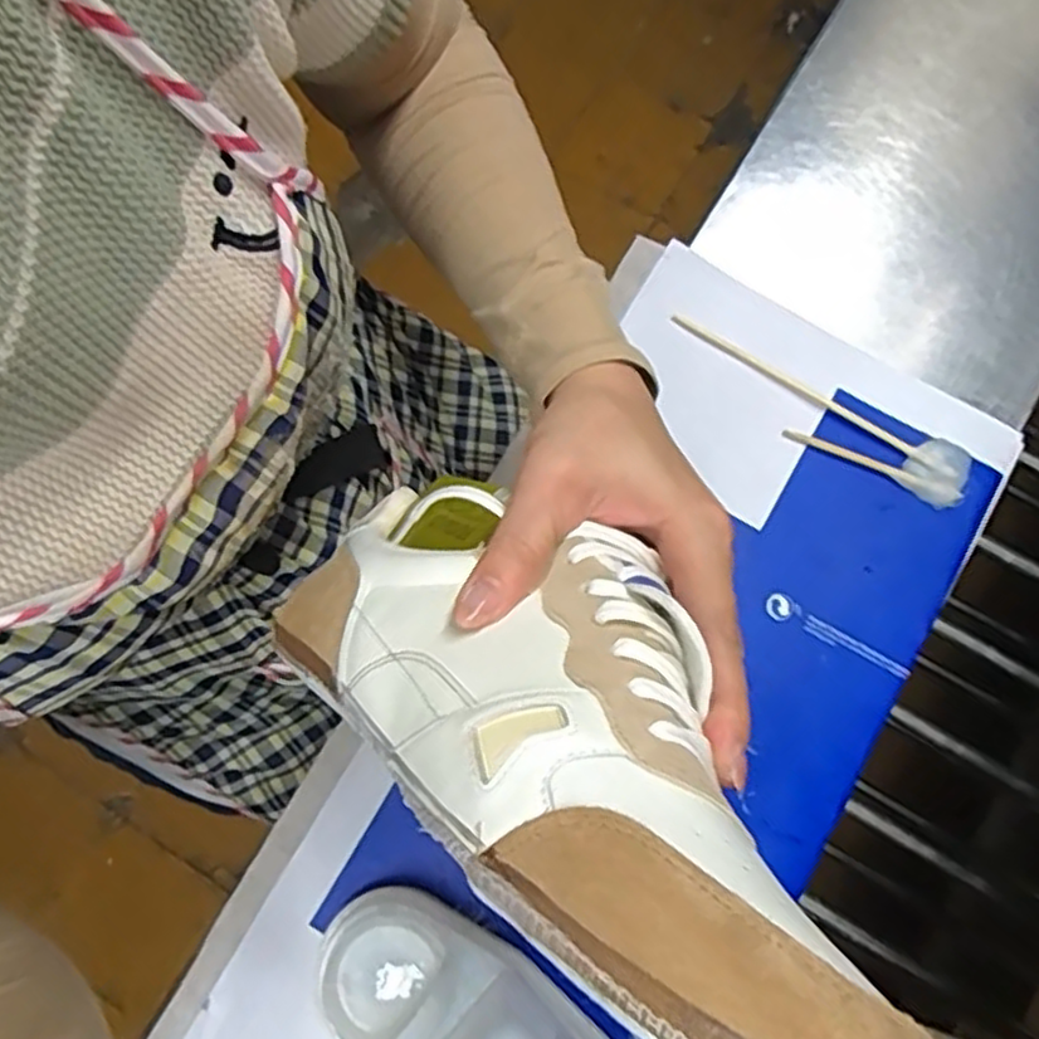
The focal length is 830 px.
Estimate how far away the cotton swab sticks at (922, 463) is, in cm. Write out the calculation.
Opposite edges: (675, 323), (972, 463)
True span ≈ 19.9 cm
Span in pixels = √((972 − 675)² + (463 − 323)²) = 328 px
Depth = focal length × true span / span in pixels = 830 × 19.9 / 328 = 50.4 cm
